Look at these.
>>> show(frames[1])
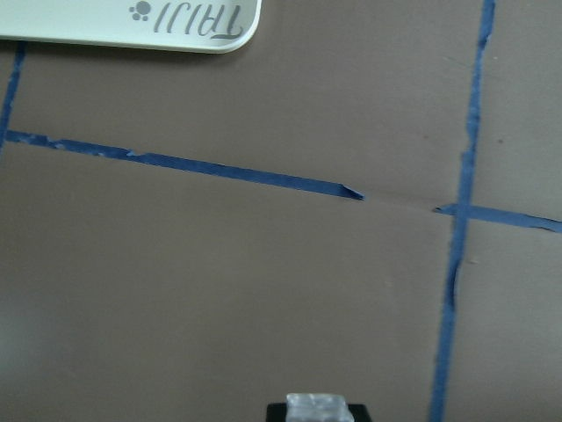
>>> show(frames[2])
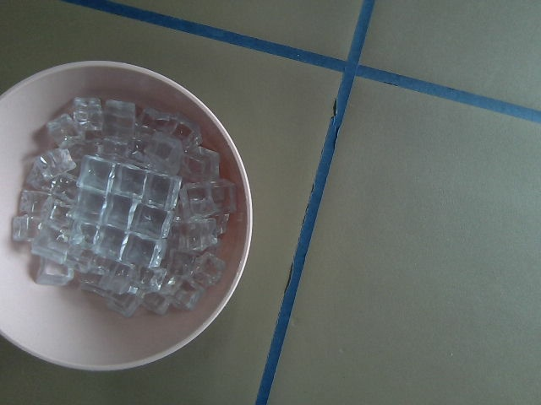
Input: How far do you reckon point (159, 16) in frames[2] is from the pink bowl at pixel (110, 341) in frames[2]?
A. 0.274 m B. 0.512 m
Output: A.
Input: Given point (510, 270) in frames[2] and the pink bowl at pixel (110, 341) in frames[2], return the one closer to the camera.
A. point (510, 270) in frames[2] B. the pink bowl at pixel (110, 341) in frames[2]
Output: B.
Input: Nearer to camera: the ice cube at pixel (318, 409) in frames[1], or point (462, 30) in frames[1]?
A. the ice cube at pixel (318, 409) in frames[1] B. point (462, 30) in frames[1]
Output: A.
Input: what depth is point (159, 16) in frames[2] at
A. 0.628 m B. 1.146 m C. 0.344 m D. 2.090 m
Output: C.
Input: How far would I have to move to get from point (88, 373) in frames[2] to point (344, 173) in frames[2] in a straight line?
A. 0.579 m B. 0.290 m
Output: B.
